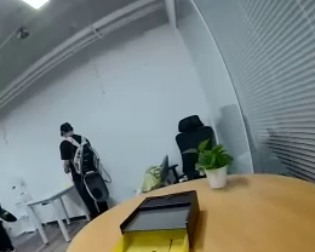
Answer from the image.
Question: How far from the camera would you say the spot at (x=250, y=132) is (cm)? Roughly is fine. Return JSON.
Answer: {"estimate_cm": 137}

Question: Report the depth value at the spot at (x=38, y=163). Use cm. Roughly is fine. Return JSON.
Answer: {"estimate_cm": 302}

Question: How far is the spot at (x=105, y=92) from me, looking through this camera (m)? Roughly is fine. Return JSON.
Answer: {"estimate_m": 2.96}

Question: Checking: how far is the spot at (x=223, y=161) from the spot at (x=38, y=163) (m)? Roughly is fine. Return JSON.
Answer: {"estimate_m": 3.41}

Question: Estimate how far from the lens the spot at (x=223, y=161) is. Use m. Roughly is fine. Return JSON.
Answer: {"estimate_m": 0.85}

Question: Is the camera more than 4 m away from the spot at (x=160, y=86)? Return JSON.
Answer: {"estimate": false}

